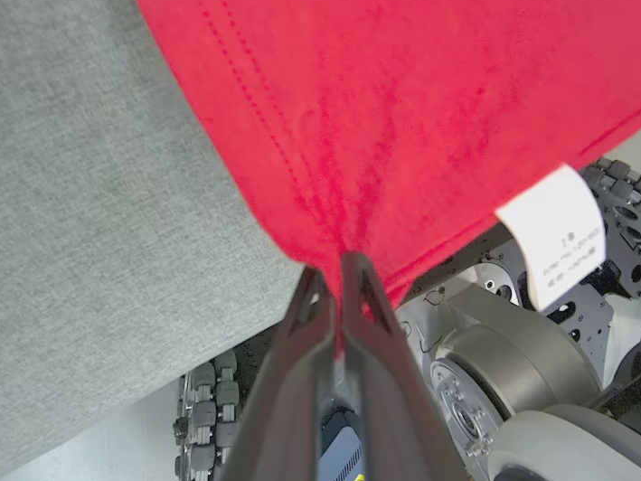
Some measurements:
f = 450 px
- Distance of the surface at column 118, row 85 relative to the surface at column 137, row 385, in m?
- ~0.100 m
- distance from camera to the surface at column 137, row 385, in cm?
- ~15.9 cm
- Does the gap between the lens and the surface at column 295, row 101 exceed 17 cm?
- no
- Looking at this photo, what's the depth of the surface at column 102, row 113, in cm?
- ~12.8 cm
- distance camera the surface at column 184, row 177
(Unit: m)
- ~0.141 m
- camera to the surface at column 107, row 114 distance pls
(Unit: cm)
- ~12.8 cm
